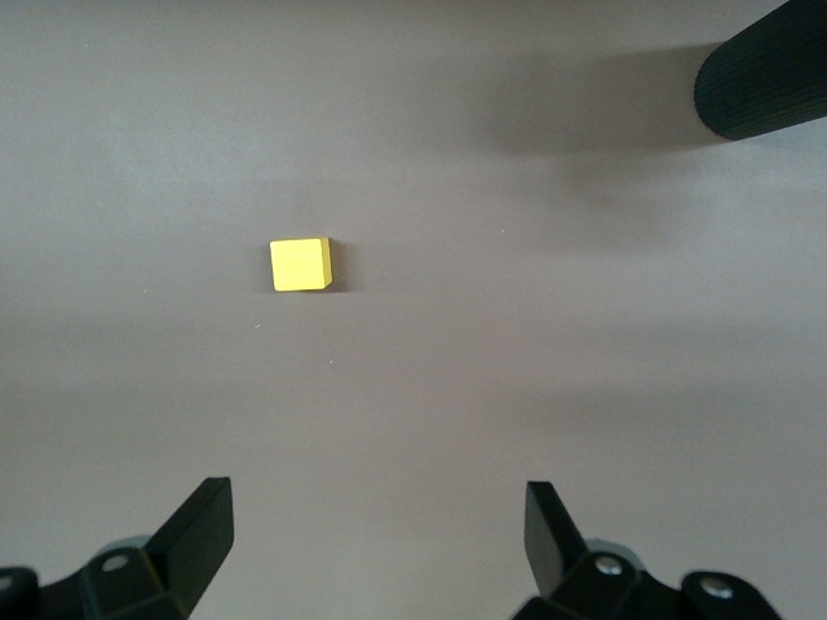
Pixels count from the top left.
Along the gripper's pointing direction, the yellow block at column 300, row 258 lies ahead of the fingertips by 33.2 centimetres.
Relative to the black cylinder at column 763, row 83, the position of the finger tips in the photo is lower.
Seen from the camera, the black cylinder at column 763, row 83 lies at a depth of 37.6 centimetres.
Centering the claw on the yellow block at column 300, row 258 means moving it 9.9 centimetres left and 7.3 centimetres up.
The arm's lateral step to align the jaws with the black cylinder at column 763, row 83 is 27.6 centimetres right.
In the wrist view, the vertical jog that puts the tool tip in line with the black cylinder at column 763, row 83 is 20.7 centimetres up.
